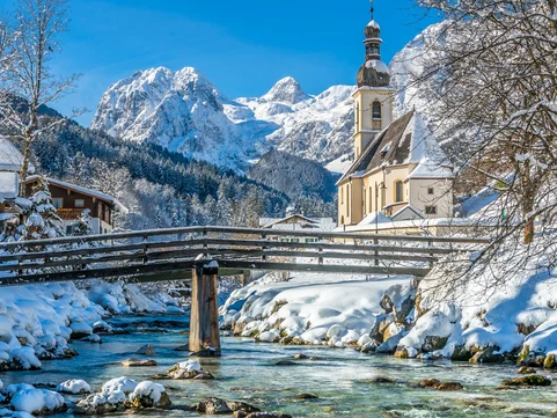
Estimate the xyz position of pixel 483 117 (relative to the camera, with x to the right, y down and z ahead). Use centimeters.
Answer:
(345, -154, 1262)

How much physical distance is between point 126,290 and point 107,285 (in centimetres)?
393

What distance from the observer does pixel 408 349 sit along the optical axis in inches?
877

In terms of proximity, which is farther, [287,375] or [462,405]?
[287,375]

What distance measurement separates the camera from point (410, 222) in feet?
148

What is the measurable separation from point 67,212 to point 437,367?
40323 millimetres

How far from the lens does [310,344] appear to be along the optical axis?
27619 millimetres

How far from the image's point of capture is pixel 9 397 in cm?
1276

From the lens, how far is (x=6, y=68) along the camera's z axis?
105 feet

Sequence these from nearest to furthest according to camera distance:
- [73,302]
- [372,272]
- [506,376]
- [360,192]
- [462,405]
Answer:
1. [462,405]
2. [506,376]
3. [372,272]
4. [73,302]
5. [360,192]

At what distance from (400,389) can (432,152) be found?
521cm

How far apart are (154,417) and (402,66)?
7.26 m

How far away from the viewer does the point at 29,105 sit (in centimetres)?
3245

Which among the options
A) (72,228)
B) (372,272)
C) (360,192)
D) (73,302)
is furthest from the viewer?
(360,192)

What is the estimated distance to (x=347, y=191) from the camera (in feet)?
233

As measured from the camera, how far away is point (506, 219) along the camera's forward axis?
13722 mm

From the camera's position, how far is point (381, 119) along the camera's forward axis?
7714 cm

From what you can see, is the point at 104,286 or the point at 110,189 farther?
the point at 110,189

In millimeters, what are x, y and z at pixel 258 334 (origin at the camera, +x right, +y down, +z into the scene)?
(-831, 5275, 31708)

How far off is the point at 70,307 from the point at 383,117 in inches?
1976

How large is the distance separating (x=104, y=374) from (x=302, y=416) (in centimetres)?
676

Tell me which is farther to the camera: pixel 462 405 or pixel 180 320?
pixel 180 320

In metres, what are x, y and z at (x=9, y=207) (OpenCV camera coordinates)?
(-14.27, -0.06, 39.82)
